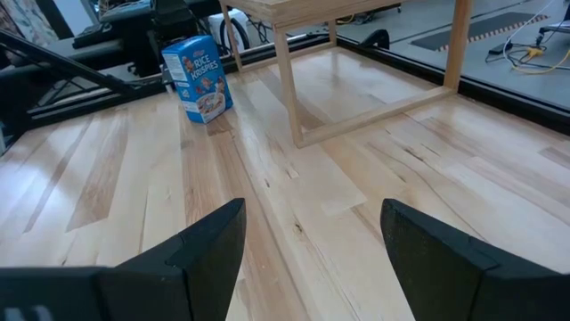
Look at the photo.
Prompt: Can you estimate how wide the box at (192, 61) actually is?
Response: ~8.1 centimeters

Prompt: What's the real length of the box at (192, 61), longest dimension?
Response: ~12.6 centimeters

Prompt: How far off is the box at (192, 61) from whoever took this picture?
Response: ~43.9 centimeters

